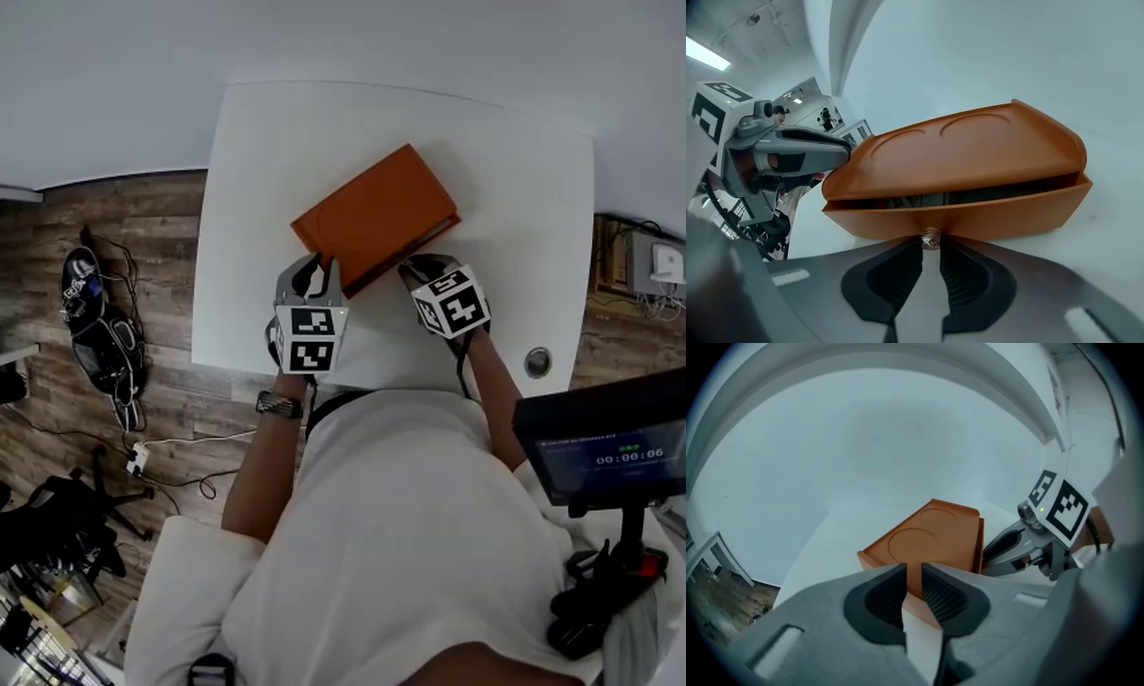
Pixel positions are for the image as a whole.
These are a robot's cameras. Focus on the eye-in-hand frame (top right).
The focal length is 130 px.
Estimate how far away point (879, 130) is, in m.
1.48
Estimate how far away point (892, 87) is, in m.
0.68
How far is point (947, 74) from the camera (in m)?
0.39
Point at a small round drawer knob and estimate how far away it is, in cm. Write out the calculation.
Location: (930, 237)
Opposite edges: (930, 227), (930, 249)
Size in pixels = 249 - 227 = 22 px
Actual size ≈ 1.8 cm
Depth = focal length × actual size / size in pixels = 130 × 1.8 / 22 = 10.6 cm
